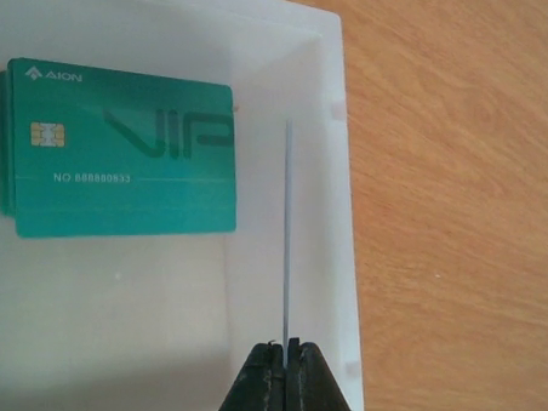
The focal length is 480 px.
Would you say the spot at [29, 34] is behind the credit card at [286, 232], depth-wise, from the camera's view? No.
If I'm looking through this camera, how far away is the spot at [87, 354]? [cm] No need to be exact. About 19 cm.
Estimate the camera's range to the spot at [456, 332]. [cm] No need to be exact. About 31 cm.
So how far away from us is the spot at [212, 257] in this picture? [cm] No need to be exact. About 22 cm.
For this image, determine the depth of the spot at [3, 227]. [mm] About 172 mm.
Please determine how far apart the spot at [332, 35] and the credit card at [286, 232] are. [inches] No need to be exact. About 3 in.
